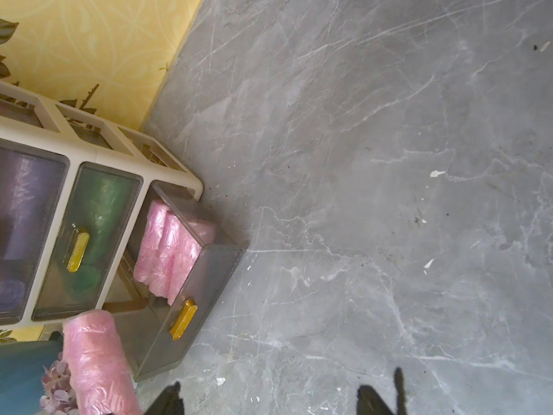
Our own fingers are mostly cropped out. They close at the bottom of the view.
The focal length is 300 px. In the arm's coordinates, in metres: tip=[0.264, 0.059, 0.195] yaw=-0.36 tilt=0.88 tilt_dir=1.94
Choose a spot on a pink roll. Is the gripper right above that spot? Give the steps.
Pink roll: at (94, 357)
Where the gripper would land: (414, 327)
Error right in the image ≈ -0.188 m
Error up in the image ≈ -0.022 m
Image right, in the arm's axes = (cos(yaw), sin(yaw)) = (cos(-0.36), sin(-0.36)) = (0.936, -0.352)
Image up, in the arm's axes = (-sin(yaw), cos(yaw)) = (0.352, 0.936)
Move = error right × image right + error up × image up = -0.188 × (0.936, -0.352) + (-0.022) × (0.352, 0.936) = (-0.184, 0.046) m
Target = tip + move = (0.264, 0.059) + (-0.184, 0.046) = (0.080, 0.105) m
Length of the move = √((-0.184)² + 0.046²) = 0.190 m
Lined up (within 0.02 m)? 0.190 ≥ 0.02, so no
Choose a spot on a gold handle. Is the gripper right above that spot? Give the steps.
Gold handle: at (190, 307)
Where the gripper would land: (414, 327)
Error right in the image ≈ -0.209 m
Error up in the image ≈ 0.006 m
Image right, in the arm's axes = (cos(yaw), sin(yaw)) = (cos(-0.36), sin(-0.36)) = (0.936, -0.352)
Image up, in the arm's axes = (-sin(yaw), cos(yaw)) = (0.352, 0.936)
Move = error right × image right + error up × image up = -0.209 × (0.936, -0.352) + 0.006 × (0.352, 0.936) = (-0.194, 0.079) m
Target = tip + move = (0.264, 0.059) + (-0.194, 0.079) = (0.070, 0.138) m
Length of the move = √((-0.194)² + 0.079²) = 0.209 m
Lined up (within 0.02 m)? 0.209 ≥ 0.02, so no
